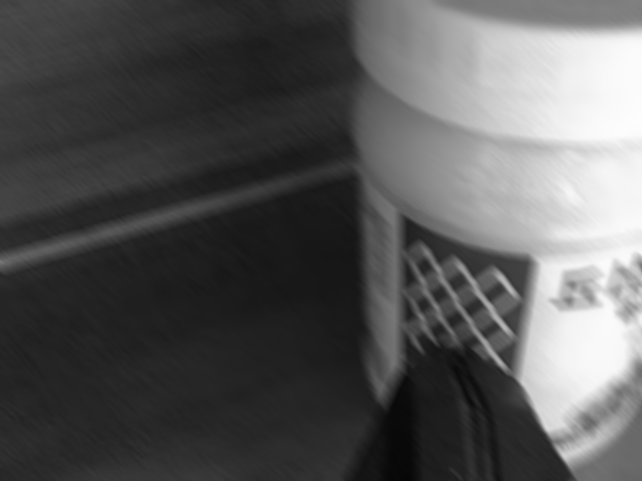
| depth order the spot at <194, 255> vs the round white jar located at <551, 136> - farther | The spot at <194, 255> |
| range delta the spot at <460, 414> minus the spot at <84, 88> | -132 mm |
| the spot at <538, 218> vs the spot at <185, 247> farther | The spot at <185, 247> |
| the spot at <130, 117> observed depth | 229 mm |
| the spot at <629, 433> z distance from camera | 165 mm |
